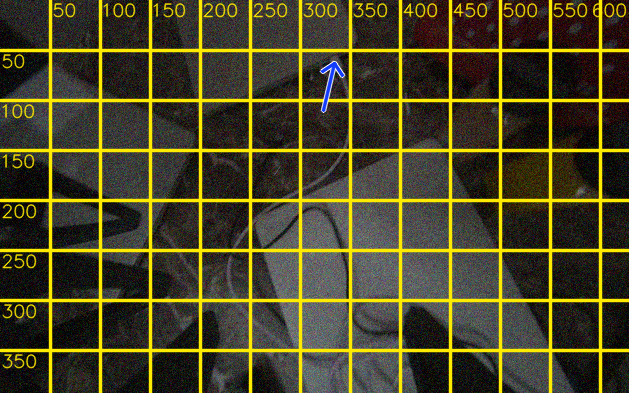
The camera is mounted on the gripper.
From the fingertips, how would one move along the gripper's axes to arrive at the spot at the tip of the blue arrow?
right 2.3 centimeters, up 10.2 centimeters, forward 23.5 centimeters
